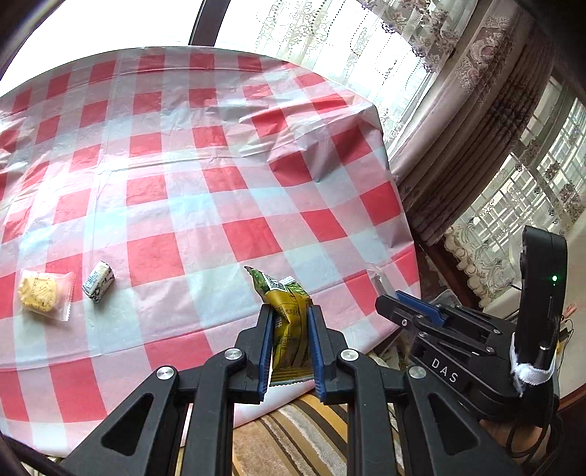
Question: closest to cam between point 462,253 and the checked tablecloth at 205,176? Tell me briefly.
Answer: Going with the checked tablecloth at 205,176.

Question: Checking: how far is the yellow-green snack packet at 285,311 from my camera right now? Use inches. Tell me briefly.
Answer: Looks like 4.3 inches.

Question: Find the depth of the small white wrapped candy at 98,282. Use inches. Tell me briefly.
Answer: 5.6 inches.

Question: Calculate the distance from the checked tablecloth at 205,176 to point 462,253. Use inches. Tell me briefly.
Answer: That's roughly 72.4 inches.

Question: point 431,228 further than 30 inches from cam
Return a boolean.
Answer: true

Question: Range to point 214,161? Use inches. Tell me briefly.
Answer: Its depth is about 12.3 inches.

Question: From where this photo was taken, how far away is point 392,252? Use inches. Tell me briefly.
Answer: Roughly 13.0 inches from the viewpoint.

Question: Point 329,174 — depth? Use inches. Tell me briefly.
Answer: Roughly 13.7 inches.

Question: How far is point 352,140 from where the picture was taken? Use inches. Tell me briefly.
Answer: Around 12.8 inches.

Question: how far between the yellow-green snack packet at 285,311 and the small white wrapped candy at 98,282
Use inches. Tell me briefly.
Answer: My estimate is 6.5 inches.

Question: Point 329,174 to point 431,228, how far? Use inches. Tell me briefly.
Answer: Just about 58.8 inches.

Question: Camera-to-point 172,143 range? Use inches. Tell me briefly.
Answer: 11.8 inches.

